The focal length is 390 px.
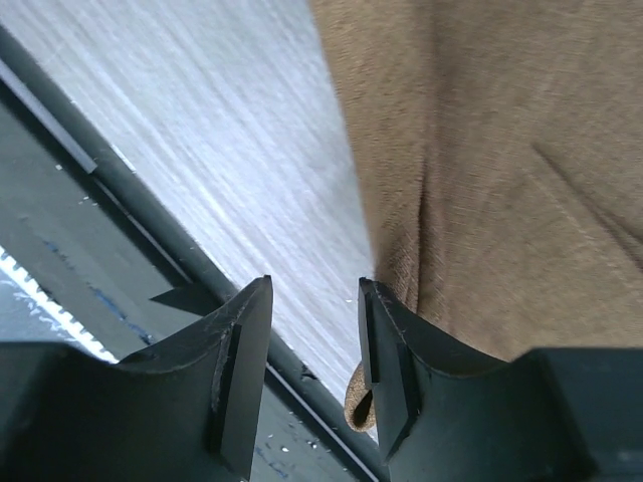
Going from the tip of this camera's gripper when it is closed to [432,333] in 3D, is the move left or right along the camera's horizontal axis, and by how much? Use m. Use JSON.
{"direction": "right", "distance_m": 0.028}

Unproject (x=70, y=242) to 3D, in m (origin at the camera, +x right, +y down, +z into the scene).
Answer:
(-0.167, 0.001, 0.259)

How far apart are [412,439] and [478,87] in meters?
0.129

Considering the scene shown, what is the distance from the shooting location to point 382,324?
102 millimetres

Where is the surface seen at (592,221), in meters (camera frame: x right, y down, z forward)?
(0.111, -0.008, 0.161)

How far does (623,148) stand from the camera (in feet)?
0.474

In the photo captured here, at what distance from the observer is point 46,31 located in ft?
0.621

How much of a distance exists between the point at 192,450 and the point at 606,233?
0.173m

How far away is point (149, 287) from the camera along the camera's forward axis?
0.851ft

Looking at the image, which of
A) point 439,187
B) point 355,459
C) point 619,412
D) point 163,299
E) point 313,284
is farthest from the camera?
point 355,459

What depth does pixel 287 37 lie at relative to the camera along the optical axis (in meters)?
0.160

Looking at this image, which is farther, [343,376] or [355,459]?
[355,459]

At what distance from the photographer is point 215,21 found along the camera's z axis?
165mm

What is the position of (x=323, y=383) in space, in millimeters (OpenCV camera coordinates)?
(0, 94, 260)

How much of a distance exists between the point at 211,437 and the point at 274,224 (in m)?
0.143

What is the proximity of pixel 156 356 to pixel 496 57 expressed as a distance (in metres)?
0.147

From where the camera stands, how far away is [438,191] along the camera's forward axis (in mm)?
167

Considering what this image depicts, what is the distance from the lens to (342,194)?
0.188 meters

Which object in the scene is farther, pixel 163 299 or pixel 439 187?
pixel 163 299

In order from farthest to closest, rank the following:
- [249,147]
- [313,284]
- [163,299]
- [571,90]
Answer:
[163,299] → [313,284] → [249,147] → [571,90]

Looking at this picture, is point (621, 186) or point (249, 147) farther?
point (249, 147)

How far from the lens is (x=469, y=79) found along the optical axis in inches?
5.83

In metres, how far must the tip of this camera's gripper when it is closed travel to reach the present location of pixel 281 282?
0.081

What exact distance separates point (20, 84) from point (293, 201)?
16.9cm

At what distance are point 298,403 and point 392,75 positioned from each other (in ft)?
0.749

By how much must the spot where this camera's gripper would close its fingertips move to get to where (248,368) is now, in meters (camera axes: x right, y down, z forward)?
(-0.017, 0.015, -0.047)

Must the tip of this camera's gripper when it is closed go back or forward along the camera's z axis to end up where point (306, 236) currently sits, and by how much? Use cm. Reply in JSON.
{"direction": "forward", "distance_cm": 5.6}
